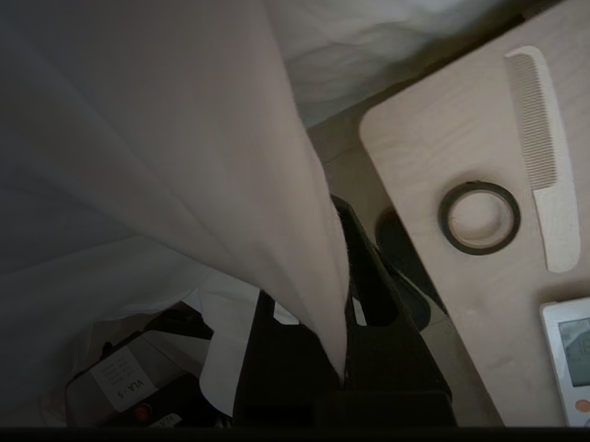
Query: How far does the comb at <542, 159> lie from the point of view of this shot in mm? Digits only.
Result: 315
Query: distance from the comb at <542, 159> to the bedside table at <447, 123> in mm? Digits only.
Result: 80
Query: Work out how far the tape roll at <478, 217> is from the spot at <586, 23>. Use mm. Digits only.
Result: 160
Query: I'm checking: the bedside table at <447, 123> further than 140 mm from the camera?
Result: Yes
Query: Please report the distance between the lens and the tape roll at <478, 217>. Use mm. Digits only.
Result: 327
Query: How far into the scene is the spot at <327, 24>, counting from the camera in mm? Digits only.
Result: 296
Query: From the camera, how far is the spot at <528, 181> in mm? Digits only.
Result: 319
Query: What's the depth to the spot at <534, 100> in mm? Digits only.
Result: 310
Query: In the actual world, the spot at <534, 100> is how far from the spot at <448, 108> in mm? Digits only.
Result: 65
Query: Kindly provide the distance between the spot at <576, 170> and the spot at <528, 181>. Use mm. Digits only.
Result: 36
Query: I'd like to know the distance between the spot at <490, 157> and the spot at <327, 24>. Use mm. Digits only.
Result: 164
